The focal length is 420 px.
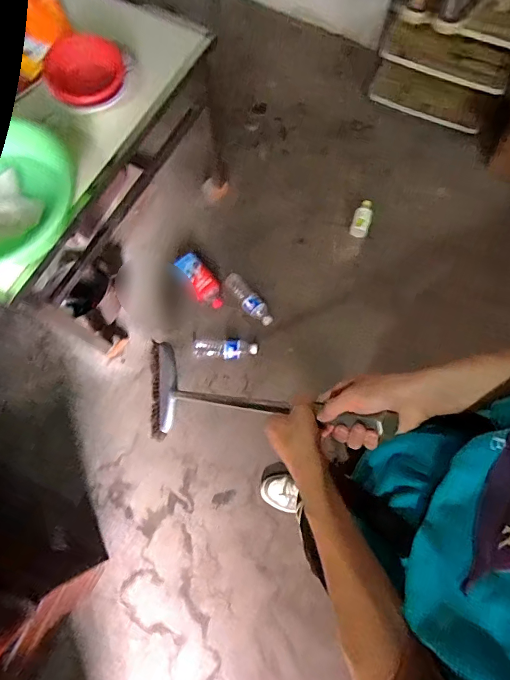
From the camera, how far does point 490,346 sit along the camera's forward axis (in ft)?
5.251

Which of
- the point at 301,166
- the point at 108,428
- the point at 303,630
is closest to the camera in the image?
the point at 303,630

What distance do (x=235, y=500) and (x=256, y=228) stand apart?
0.968 metres

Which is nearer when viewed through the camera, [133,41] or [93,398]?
[133,41]

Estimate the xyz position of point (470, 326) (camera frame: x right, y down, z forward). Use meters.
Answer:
(0.821, -0.051, 1.592)

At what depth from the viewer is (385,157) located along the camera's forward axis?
5.200 feet

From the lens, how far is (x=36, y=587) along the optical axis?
3.757 ft

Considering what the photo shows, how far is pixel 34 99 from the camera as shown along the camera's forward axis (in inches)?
33.93

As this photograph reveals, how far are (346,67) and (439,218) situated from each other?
65.0 centimetres

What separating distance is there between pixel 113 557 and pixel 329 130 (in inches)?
64.92

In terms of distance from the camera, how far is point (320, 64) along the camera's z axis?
1527 mm

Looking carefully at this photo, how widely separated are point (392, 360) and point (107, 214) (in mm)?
1190

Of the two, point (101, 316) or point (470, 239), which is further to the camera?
point (470, 239)

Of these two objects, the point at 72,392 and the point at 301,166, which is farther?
the point at 301,166

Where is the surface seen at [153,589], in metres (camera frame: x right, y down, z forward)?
(-0.298, 0.730, 1.224)

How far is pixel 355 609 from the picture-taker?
0.362 m

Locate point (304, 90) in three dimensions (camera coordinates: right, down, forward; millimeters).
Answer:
(189, -944, 1576)

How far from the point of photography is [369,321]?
161.1 cm

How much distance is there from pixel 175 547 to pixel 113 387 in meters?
0.535

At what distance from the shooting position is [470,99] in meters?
1.464

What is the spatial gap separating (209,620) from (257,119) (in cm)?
170.3

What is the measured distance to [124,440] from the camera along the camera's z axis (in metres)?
1.349

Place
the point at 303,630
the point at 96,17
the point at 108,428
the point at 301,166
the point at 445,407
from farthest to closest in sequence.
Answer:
1. the point at 301,166
2. the point at 108,428
3. the point at 303,630
4. the point at 96,17
5. the point at 445,407
